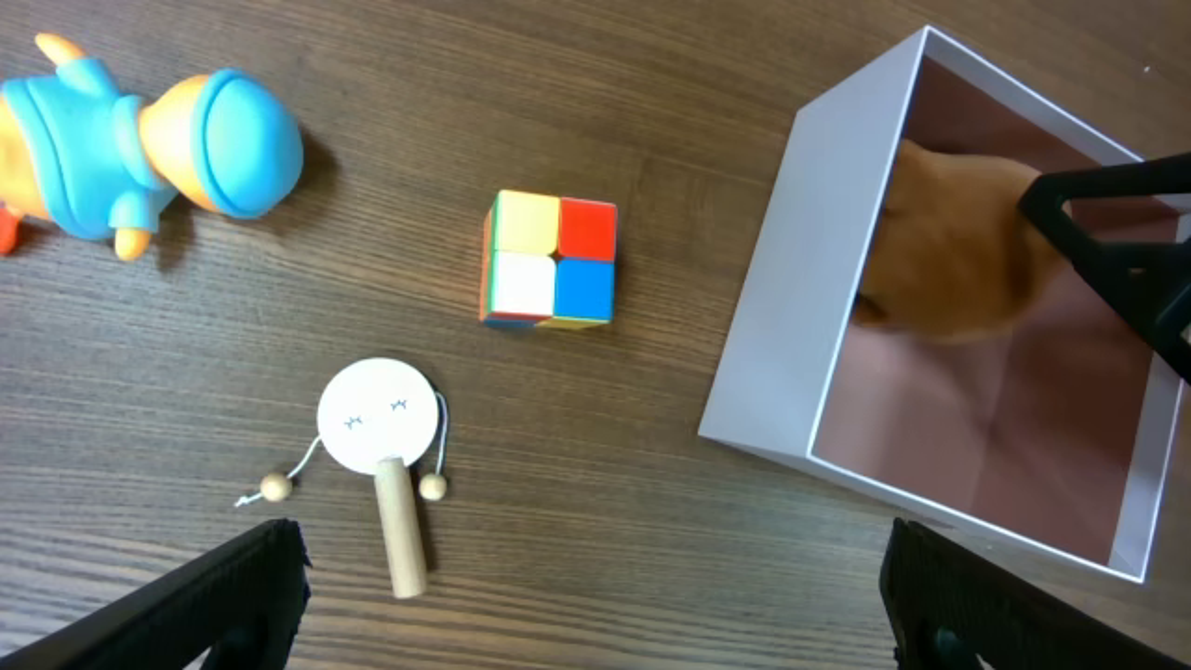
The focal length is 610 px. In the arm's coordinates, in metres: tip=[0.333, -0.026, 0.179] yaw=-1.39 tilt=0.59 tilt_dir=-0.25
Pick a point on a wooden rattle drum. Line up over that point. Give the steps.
Wooden rattle drum: pixel (378, 402)
Going straight down, the gripper lands at: (479, 437)
Offset right in the image ≈ -0.044 m
Offset up in the image ≈ 0.016 m
Image right, in the arm's axes = (cos(yaw), sin(yaw)) = (cos(-1.39), sin(-1.39)) = (0.180, -0.984)
Image up, in the arm's axes = (-sin(yaw), cos(yaw)) = (0.984, 0.180)
Move = offset right × image right + offset up × image up = -0.044 × (0.180, -0.984) + 0.016 × (0.984, 0.180) = (0.008, 0.046) m
New position = tip + move = (0.333, -0.026) + (0.008, 0.046) = (0.341, 0.020) m
Length of the move = √(0.008² + 0.046²) = 0.047 m
Lined up already (within 0.02 m)? 0.047 ≥ 0.02, so no
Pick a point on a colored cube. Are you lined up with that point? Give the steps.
Colored cube: pixel (548, 233)
Going straight down, the gripper lands at: (479, 437)
Offset right in the image ≈ 0.021 m
Offset up in the image ≈ 0.086 m
Image right, in the arm's axes = (cos(yaw), sin(yaw)) = (cos(-1.39), sin(-1.39)) = (0.180, -0.984)
Image up, in the arm's axes = (-sin(yaw), cos(yaw)) = (0.984, 0.180)
Move = offset right × image right + offset up × image up = 0.021 × (0.180, -0.984) + 0.086 × (0.984, 0.180) = (0.088, -0.005) m
New position = tip + move = (0.333, -0.026) + (0.088, -0.005) = (0.421, -0.031) m
Length of the move = √(0.088² + (-0.005)²) = 0.088 m
Lined up (within 0.02 m)? 0.088 ≥ 0.02, so no
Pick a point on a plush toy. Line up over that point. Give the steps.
Plush toy: pixel (105, 151)
Going straight down, the gripper lands at: (479, 437)
Offset right in the image ≈ -0.139 m
Offset up in the image ≈ 0.107 m
Image right, in the arm's axes = (cos(yaw), sin(yaw)) = (cos(-1.39), sin(-1.39)) = (0.180, -0.984)
Image up, in the arm's axes = (-sin(yaw), cos(yaw)) = (0.984, 0.180)
Move = offset right × image right + offset up × image up = -0.139 × (0.180, -0.984) + 0.107 × (0.984, 0.180) = (0.080, 0.156) m
New position = tip + move = (0.333, -0.026) + (0.080, 0.156) = (0.413, 0.130) m
Length of the move = √(0.080² + 0.156²) = 0.175 m
Lined up already (within 0.02 m)? 0.175 ≥ 0.02, so no
